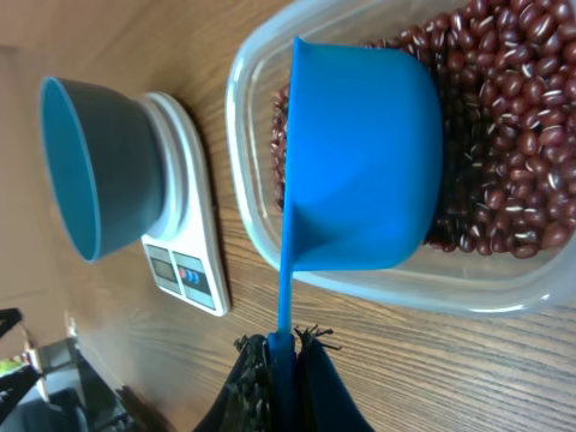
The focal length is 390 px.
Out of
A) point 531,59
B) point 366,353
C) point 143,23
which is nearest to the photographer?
point 531,59

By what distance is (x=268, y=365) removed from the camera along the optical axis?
0.074 metres

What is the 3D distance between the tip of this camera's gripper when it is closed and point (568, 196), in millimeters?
95

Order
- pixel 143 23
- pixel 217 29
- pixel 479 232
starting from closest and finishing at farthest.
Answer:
pixel 479 232, pixel 217 29, pixel 143 23

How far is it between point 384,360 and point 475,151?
0.158 meters

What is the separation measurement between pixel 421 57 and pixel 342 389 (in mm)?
131

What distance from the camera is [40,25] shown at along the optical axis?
74.3 centimetres

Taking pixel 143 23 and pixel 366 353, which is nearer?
pixel 366 353

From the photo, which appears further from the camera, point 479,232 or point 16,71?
point 16,71

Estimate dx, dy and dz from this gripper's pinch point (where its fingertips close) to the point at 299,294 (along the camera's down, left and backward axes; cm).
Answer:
(2.6, -0.7, -20.7)

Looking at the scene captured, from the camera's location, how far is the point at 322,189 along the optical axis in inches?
4.43

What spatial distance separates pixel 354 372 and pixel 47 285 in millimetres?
1052

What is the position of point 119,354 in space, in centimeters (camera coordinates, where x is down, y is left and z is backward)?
(27.0, 32.8, -76.2)

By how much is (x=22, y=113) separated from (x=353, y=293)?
3.659 ft

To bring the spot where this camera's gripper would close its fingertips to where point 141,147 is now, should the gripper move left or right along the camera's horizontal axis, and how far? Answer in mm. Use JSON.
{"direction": "left", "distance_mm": 123}

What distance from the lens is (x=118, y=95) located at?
33.7 centimetres

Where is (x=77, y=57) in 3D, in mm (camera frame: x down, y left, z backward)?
(-247, 327, -605)

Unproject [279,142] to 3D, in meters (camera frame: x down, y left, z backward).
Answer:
(-0.039, 0.005, -0.205)

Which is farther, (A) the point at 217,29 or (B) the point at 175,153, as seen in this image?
(B) the point at 175,153

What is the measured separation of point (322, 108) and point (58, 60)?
0.755m

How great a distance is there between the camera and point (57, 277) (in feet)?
3.507

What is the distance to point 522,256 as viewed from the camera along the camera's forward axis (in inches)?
4.99

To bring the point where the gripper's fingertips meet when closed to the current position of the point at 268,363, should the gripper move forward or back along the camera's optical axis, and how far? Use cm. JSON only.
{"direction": "back", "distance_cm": 2.0}

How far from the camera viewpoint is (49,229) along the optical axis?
1.044m

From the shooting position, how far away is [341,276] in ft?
0.545

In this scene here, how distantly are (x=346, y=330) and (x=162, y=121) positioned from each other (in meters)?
0.234

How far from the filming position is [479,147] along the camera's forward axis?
139mm
